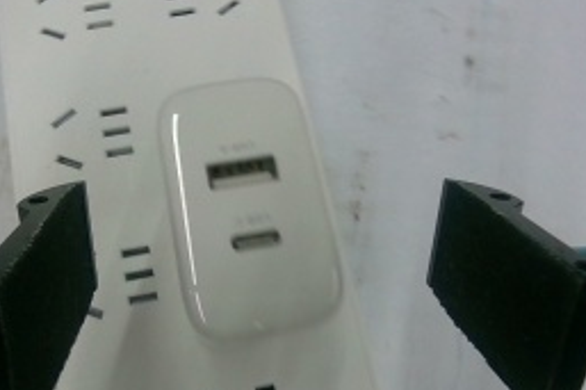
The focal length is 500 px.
The estimate for the length of the glossy white plug adapter located at [258, 267] is 7.2 cm.
Looking through the camera, the glossy white plug adapter located at [258, 267] is about 13.3 cm away.
The width across the glossy white plug adapter located at [258, 267] works out to 4.2 cm.
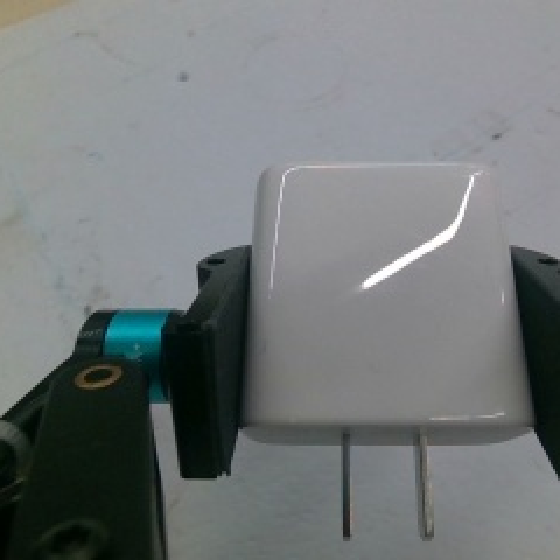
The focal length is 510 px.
Looking through the camera, the white plug adapter located at [383, 348] is about 9.2 cm away.
The width across the white plug adapter located at [383, 348] works out to 5.1 cm.
